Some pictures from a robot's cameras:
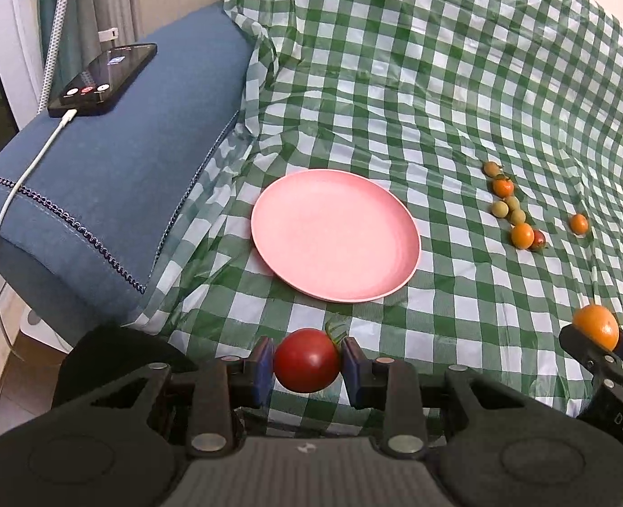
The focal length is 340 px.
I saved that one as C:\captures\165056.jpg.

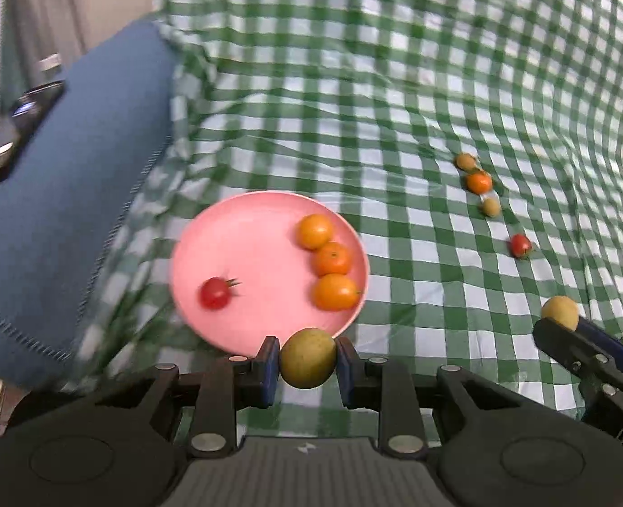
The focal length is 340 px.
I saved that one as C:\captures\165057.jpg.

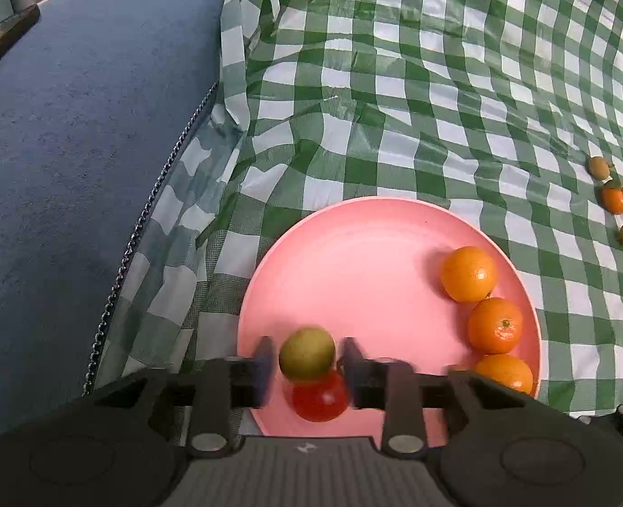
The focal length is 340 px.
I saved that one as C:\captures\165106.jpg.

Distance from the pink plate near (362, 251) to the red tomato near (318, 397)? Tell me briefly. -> roughly 10.4 cm
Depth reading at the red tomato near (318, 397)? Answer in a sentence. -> I'd say 16.5 cm.
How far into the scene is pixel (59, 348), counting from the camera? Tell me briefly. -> Looks like 12.7 cm.
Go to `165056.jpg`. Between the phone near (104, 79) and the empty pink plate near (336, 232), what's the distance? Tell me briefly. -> Approximately 32.1 cm.
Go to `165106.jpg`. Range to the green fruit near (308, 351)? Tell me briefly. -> About 13.0 cm from the camera.
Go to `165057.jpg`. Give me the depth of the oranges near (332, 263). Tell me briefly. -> Somewhere near 33.2 cm.
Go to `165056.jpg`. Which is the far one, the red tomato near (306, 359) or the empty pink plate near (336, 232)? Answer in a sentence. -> The empty pink plate is further.
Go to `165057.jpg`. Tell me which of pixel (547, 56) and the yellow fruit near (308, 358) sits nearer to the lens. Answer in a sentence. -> The yellow fruit near (308, 358) is the nearer one.
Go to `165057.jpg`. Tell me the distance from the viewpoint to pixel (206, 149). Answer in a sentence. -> The depth is 44.9 cm.
